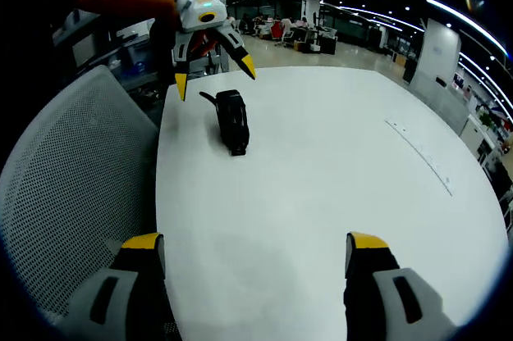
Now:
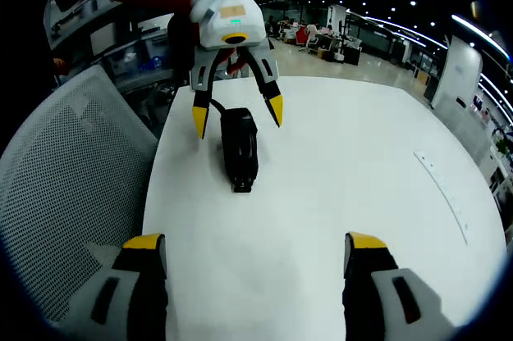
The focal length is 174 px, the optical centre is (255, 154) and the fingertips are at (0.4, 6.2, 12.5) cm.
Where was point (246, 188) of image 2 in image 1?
[242, 151]
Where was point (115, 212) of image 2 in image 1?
[122, 203]
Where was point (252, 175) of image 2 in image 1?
[245, 141]
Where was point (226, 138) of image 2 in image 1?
[220, 114]
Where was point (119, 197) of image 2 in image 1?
[126, 188]
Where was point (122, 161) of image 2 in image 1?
[128, 153]
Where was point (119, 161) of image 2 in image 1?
[125, 152]
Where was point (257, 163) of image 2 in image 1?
[248, 131]
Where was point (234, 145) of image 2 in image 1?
[229, 117]
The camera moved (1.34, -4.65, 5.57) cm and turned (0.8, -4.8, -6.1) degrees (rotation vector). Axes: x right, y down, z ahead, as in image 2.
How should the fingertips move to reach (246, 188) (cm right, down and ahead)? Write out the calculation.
Match in image 1: (242, 151)
Lens distortion: small
Corrected for the turn = (242, 151) rotated by (-0.8, 4.8, 6.1) degrees = (257, 153)
Disparity in y = 153 − 188 = -35 px
Pixels from centre = 153 − 154 = -1 px
Depth = (focal length × move down − pixels from centre × move ahead) / disparity = (174 × (-4.65) − (-1) × 5.57) / (-35) = (-809.1 − (-5.57)) / (-35) = -803.53 / (-35) = 23.0 cm
Right of the camera = (x − centre x) × depth / focal length = (246 − 255) × 23.0 / 174 = -1.2 cm
Down from the camera = (y − centre y) × depth / focal length = (188 − 154) × 23.0 / 174 = 4.5 cm
Offset = (right, down, depth) − fingertips = (-1.2, 4.5, 23.0) − (0.4, 6.2, 12.5) = (-1.6, -1.7, 10.5) cm
Between the fingers? no
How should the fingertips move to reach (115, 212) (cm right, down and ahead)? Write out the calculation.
Match in image 1: (122, 203)
Lens distortion: too large to triangulate
Estimated depth ≈ 17.8 cm
Right of the camera ≈ -20.1 cm
Down from the camera ≈ 8.4 cm
Offset = (right, down, depth) − fingertips = (-20.1, 8.4, 17.8) − (0.4, 6.2, 12.5) = (-20.5, 2.2, 5.3) cm
Between the fingers? no
